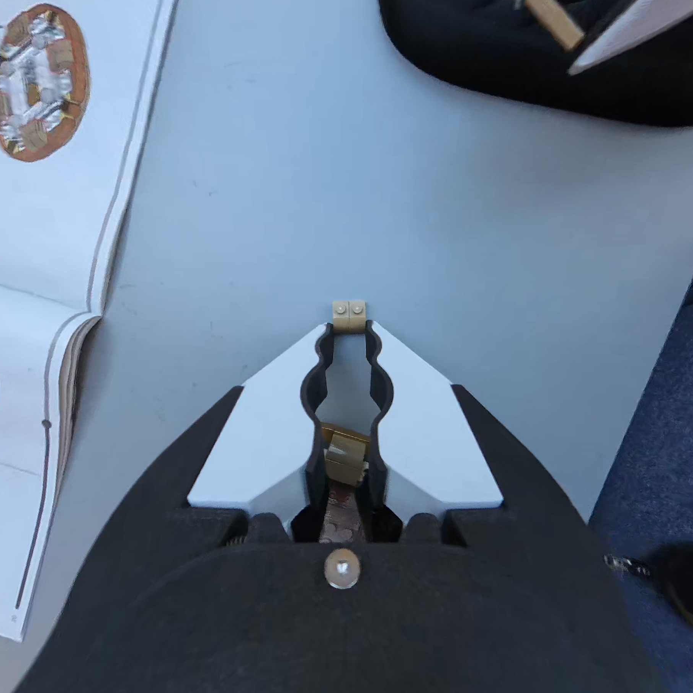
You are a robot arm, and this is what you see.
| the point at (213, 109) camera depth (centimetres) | 15.4 |
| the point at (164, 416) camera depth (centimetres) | 16.4 |
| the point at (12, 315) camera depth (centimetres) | 15.1 |
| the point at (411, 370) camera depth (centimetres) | 10.1 |
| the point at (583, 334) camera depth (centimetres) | 14.9 |
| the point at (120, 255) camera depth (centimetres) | 16.2 |
